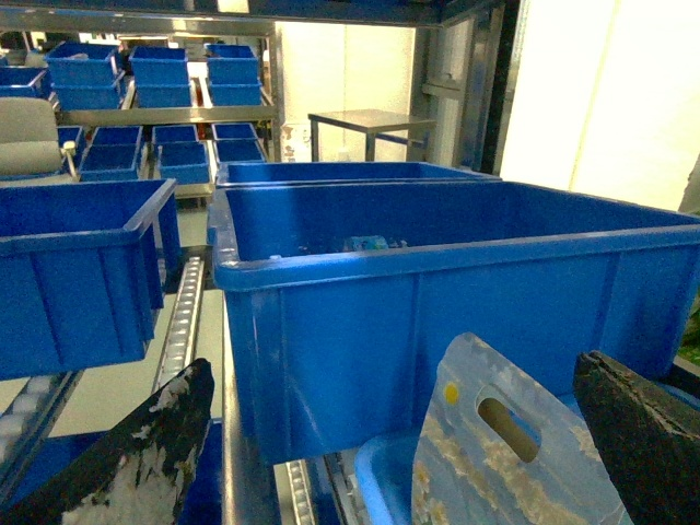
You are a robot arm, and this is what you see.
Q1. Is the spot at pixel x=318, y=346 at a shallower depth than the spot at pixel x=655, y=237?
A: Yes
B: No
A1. A

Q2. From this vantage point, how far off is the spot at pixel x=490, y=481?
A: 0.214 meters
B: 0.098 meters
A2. A

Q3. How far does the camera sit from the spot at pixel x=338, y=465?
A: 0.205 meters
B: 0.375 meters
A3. B

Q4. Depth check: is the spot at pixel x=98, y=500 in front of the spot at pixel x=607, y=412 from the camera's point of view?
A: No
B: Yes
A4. B

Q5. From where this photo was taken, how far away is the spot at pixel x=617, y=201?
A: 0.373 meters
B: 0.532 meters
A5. B

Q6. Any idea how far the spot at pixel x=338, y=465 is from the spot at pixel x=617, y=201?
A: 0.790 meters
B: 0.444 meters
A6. B

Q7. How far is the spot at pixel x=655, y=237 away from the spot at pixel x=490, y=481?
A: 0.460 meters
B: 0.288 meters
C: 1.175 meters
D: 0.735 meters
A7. B

